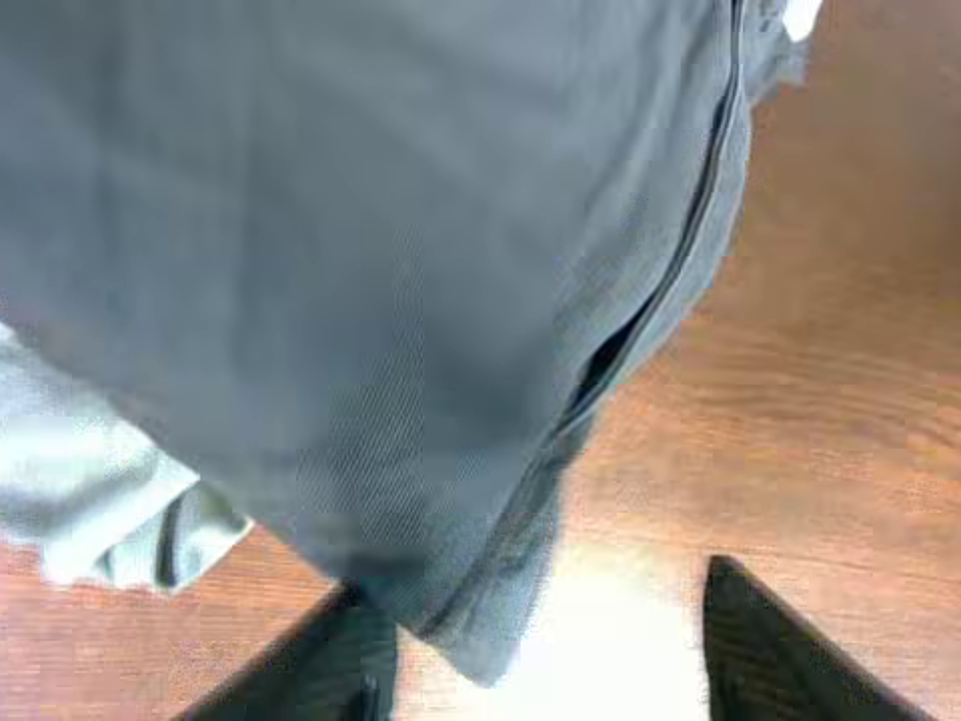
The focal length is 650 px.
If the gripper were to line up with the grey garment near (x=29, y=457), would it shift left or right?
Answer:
Confirmed: left.
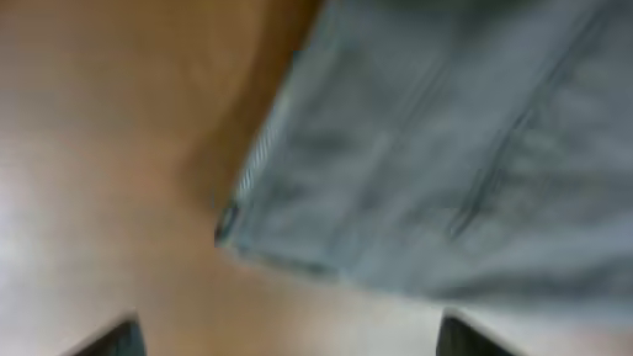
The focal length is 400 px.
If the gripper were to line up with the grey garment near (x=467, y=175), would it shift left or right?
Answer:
Confirmed: right.
